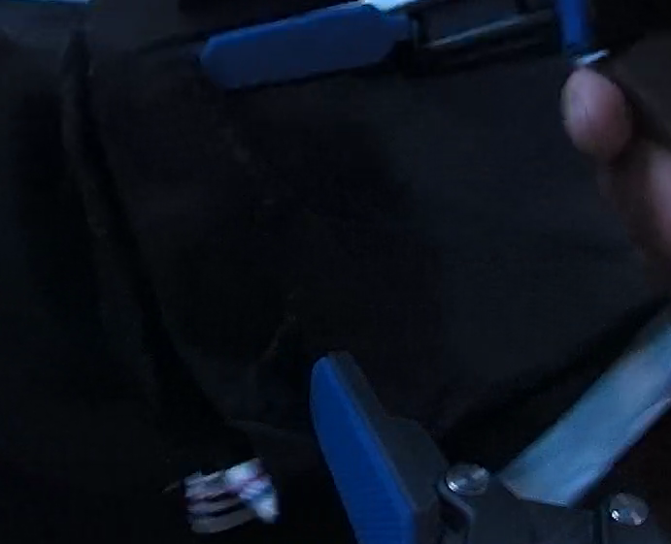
Q: Is point (125,272) farther from the camera than point (546,120), or is it the other way around?
A: Point (546,120).
Q: Which of these two is further from the camera: point (260,515), point (486,32)?
A: Point (486,32).
Q: Range to point (22,121) in inches?
A: About 5.3 in.
Q: Give the depth of point (65,133) relative to the camera. (Unit: inches)
A: About 5.3 in.
Q: Tell me the distance from the viewpoint to point (300,277). (Unit: inches)
A: About 6.1 in.
Q: Not the pixel distance, the real one: how far is point (22,121) from point (65,133) in inches?
A: About 0.5 in.
